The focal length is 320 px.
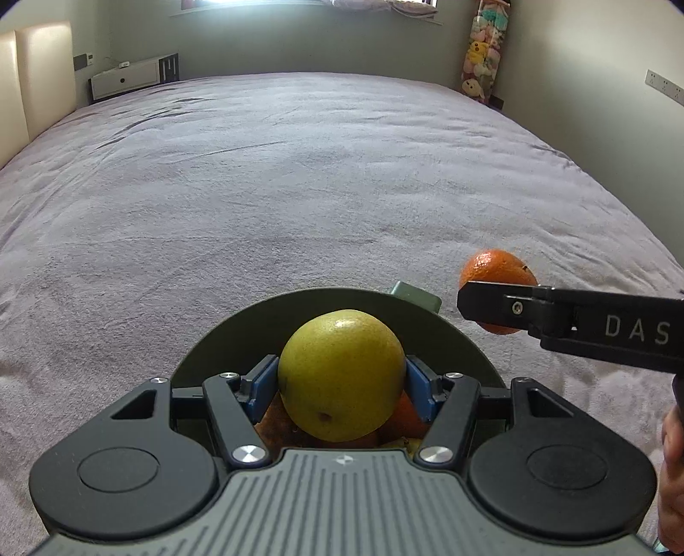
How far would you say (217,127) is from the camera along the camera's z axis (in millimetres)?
626

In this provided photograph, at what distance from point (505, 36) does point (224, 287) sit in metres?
2.65

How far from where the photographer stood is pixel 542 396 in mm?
80

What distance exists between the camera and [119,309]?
0.26 m

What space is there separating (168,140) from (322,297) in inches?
24.17

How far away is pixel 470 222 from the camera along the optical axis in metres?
0.41

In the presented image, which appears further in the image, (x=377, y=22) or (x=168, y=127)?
(x=377, y=22)

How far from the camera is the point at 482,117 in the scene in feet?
3.06

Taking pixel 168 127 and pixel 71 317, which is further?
pixel 168 127

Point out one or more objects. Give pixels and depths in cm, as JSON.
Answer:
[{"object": "yellow fruit", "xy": [341, 374], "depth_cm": 11.9}, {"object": "dark bowl", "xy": [325, 302], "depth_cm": 20.0}]

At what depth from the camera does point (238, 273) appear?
1.021 feet

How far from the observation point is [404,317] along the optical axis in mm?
199

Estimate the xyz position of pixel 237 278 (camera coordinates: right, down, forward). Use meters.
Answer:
(-0.106, -0.007, 0.306)

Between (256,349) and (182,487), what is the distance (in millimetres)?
150

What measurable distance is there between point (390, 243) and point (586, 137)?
6.010 ft

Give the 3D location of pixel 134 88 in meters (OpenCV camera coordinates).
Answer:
(-1.168, -1.100, 1.238)

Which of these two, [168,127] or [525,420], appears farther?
[168,127]

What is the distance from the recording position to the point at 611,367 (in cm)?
25.9
